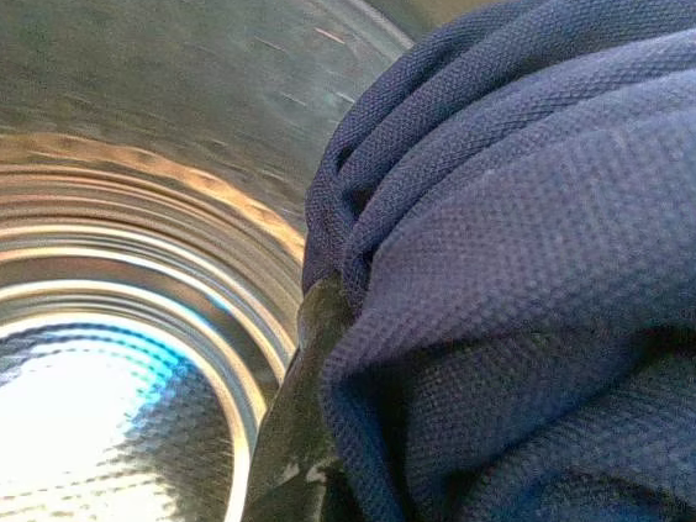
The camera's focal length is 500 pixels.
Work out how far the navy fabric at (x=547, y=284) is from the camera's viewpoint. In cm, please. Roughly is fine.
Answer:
5 centimetres.
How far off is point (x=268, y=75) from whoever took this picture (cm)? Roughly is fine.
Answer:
34 centimetres.
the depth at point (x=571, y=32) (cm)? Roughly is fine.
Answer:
6 centimetres.
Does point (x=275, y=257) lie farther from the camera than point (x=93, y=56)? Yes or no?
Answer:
Yes.
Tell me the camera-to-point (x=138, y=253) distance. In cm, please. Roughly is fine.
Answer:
50 centimetres.
